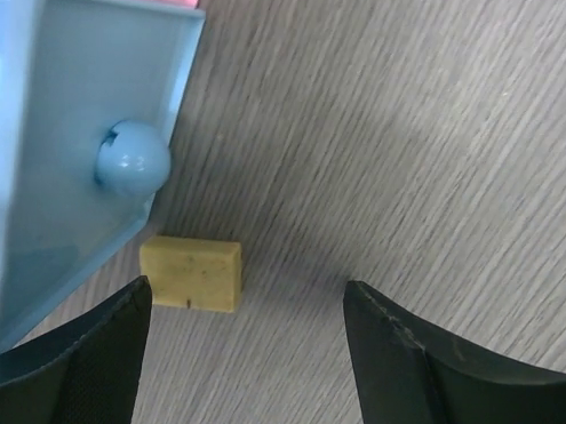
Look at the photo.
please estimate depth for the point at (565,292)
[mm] I'd estimate 144 millimeters.
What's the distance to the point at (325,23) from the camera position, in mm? Approximately 130 millimeters.
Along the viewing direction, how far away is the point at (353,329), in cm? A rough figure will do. Close to 13 centimeters.
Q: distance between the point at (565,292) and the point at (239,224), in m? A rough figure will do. 0.11 meters or so.
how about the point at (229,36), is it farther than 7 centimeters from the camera yes
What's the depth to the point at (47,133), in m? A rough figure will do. Roughly 0.08 meters from the viewpoint.
